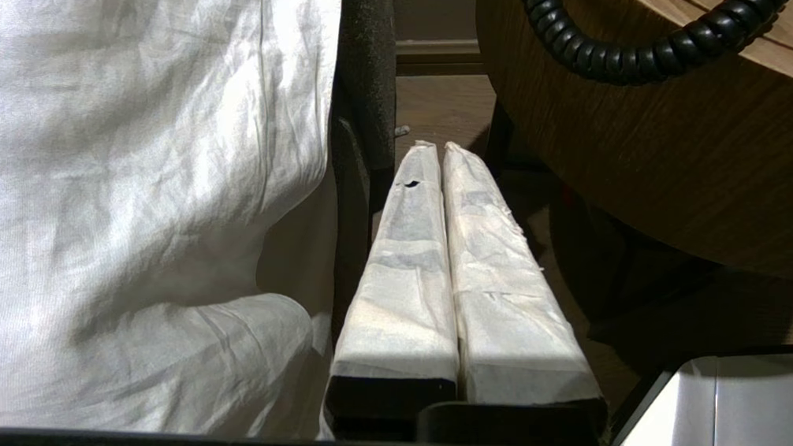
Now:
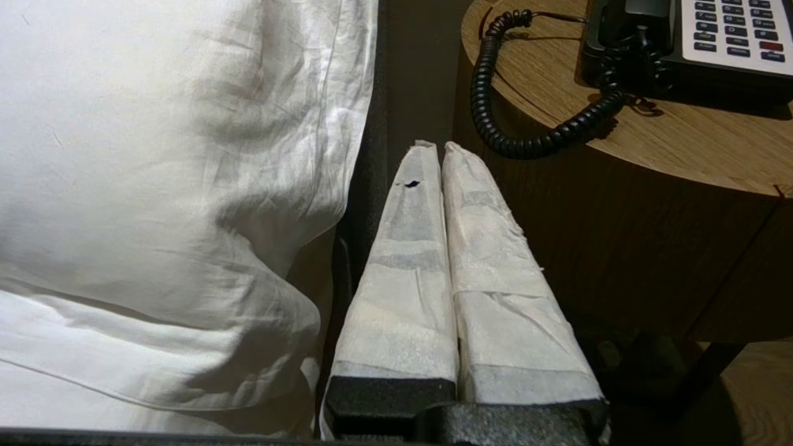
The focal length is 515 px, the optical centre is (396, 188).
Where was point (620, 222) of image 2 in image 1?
[767, 165]
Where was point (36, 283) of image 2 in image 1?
out of view
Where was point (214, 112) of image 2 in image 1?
[22, 110]
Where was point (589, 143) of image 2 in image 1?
[745, 50]
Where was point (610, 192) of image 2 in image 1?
[763, 127]
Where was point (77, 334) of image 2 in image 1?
out of view
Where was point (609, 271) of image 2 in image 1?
[724, 213]
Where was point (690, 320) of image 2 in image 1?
out of view
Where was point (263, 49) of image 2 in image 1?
out of view
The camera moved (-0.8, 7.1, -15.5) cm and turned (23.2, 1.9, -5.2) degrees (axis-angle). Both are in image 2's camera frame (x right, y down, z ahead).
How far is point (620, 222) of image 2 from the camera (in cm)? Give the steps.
Match in image 1: (767, 165)
Lens distortion: small
Without the rotation = (767, 165) rotated by (-23.2, -1.9, 5.2) degrees = (761, 416)
Parallax in y = 416 - 222 = 194 px
Pixels from centre = 416 - 188 = 228 px
Depth = (focal length · move down - pixels from centre · move ahead) / parallax = (515 · 7.1 - 228 · (-15.5)) / 194 = (3656.5 - (-3534)) / 194 = 7190.5 / 194 = 37.1 cm
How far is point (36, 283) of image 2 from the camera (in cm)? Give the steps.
Match in image 1: out of view, so can't triangulate
Depth by eye ≈ 26.0 cm
